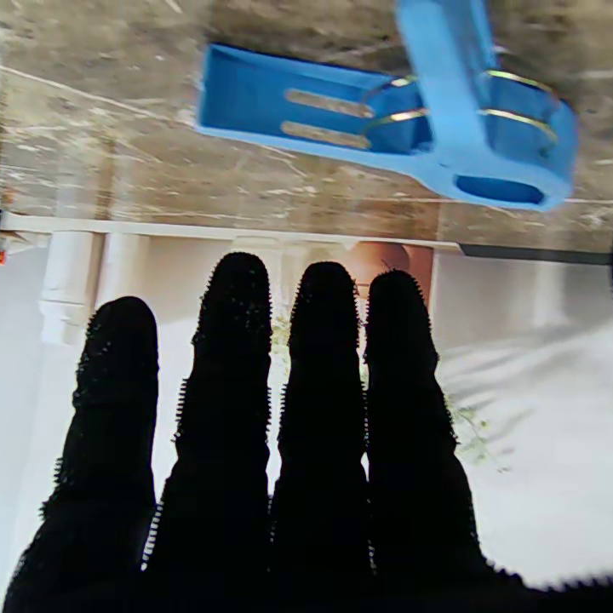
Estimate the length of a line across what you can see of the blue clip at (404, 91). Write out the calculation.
Real size ≈ 12.8 cm
Edges: (205, 65), (573, 114)
Size in pixels = √((573 - 205)² + (114 - 65)²) = 371 px
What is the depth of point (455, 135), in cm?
13.9
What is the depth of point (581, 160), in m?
0.21
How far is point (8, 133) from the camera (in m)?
0.27
